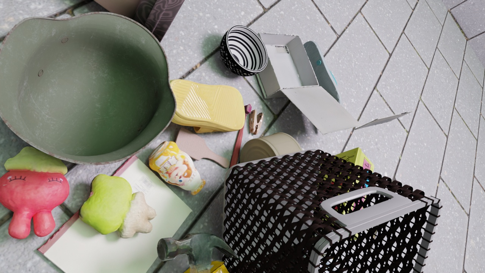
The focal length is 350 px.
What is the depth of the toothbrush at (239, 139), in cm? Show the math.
Edge pixels: (249, 104), (232, 165)
Real span parallel to the image plane ≈ 14.3 cm
Span in the image = sqrt((249 - 232)^2 + (165 - 104)^2) = 63 px
Distance = focal length * real span / span in the image = 350 * 14.3 / 63 = 79.4 cm
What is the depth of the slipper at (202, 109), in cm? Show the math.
Edge pixels: (172, 119), (245, 119)
Real span parallel to the image plane ≈ 14.7 cm
Span in the image = 245 - 172 = 73 px
Distance = focal length * real span / span in the image = 350 * 14.7 / 73 = 70.5 cm
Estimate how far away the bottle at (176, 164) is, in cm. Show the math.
Edge pixels: (155, 148), (200, 191)
Real span parallel to the image plane ≈ 11.2 cm
Span in the image = sqrt((200 - 155)^2 + (191 - 148)^2) = 62 px
Distance = focal length * real span / span in the image = 350 * 11.2 / 62 = 63.2 cm
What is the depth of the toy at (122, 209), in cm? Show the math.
Edge pixels: (85, 201), (151, 230)
Real span parallel to the image plane ≈ 11.5 cm
Span in the image = sqrt((151 - 85)^2 + (230 - 201)^2) = 72 px
Distance = focal length * real span / span in the image = 350 * 11.5 / 72 = 55.9 cm
